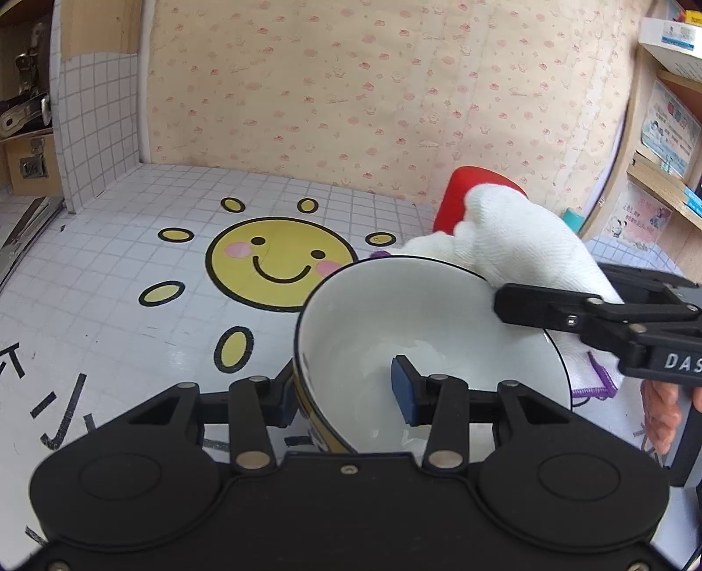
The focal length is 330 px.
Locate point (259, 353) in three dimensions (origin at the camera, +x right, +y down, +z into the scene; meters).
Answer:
(-0.050, 0.037, 0.178)

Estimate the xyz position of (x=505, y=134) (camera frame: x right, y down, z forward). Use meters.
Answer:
(0.179, -0.175, 0.312)

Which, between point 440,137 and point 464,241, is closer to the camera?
point 464,241

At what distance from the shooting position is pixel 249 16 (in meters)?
0.238

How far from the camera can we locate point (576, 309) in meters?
0.115

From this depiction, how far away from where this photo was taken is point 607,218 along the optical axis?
1.121 ft

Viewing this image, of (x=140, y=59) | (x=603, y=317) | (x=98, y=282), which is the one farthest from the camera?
(x=140, y=59)

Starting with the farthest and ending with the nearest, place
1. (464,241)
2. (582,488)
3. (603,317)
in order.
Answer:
(464,241), (603,317), (582,488)

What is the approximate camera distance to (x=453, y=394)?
9.2 cm

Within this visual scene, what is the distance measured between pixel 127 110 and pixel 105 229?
16.8 cm

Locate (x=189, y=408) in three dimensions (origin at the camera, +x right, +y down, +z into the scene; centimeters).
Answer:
(-4.3, 3.3, 7.7)

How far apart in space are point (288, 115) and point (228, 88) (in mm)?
77

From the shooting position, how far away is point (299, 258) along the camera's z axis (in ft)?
0.827

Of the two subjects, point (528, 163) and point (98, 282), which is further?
point (528, 163)

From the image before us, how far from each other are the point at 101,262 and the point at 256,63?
24.9 centimetres

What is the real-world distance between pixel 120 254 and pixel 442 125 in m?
0.338

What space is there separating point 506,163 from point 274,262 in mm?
293

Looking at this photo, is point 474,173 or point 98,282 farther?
point 474,173

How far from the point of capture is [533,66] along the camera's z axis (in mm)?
253

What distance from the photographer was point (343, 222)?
31.0 centimetres

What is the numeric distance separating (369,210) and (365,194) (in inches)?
1.59

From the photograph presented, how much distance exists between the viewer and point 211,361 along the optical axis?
0.167 meters

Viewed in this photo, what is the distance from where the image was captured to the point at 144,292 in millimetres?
190
